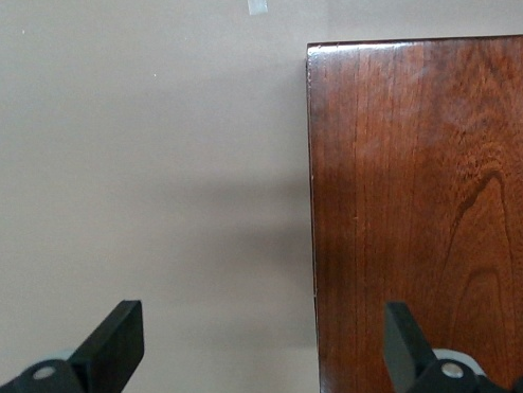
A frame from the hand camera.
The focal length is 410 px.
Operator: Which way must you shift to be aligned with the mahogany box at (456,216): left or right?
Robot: To bring the tool in line with the mahogany box at (456,216), nudge it right.
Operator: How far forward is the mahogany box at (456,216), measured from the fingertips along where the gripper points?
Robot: For the fingertips to be even with the mahogany box at (456,216), the arm must advance 19.4 cm.
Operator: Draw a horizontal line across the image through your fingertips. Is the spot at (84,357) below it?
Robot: Yes.
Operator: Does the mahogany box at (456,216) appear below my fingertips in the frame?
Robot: No.
